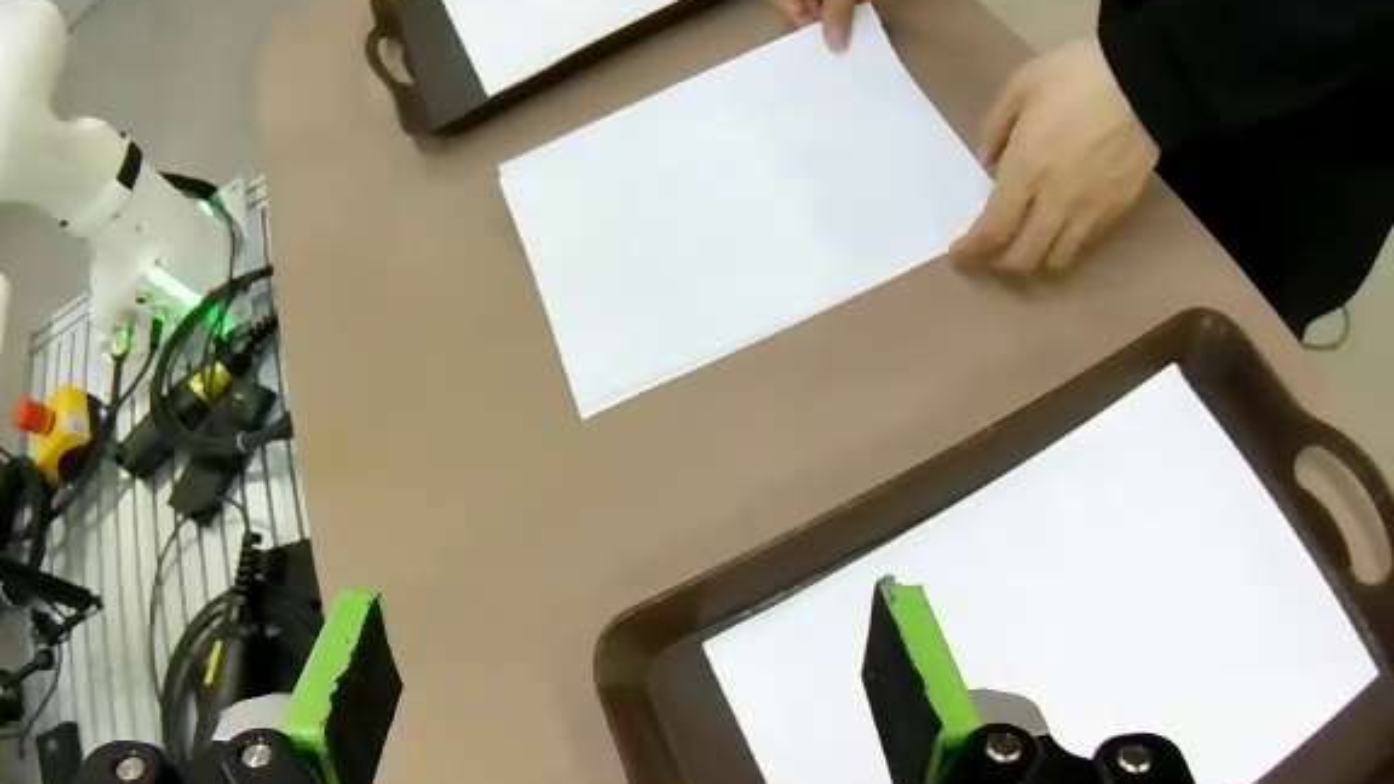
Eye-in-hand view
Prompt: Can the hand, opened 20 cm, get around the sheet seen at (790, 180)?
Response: No

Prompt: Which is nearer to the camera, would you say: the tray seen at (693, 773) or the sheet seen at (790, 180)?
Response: tray

